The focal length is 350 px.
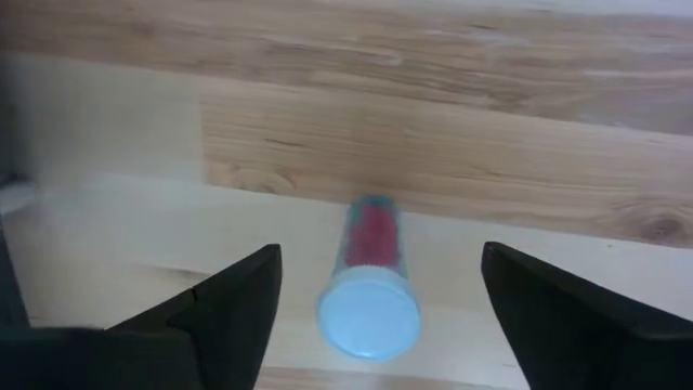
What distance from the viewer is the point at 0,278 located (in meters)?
0.163

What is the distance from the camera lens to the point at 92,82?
0.130 m

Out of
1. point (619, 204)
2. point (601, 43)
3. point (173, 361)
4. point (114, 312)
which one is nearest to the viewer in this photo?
point (173, 361)

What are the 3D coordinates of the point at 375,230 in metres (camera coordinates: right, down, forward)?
(0.008, 0.010, 0.110)

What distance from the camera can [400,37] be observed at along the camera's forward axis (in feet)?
0.389

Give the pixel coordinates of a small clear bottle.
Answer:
(370, 276)

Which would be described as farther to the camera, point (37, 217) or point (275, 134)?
point (37, 217)

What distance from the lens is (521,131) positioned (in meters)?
0.128

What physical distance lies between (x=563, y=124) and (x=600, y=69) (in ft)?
0.067

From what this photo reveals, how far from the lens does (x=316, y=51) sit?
0.400ft

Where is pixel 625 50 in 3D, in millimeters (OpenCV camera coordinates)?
(92, -50, 116)

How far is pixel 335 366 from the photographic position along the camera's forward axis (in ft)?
0.580

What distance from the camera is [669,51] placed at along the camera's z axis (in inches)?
4.55

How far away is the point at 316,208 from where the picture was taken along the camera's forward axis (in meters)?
0.145

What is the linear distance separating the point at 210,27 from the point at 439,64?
0.080 m

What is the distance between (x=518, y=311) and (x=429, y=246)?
63 millimetres

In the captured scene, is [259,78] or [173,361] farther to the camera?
[259,78]
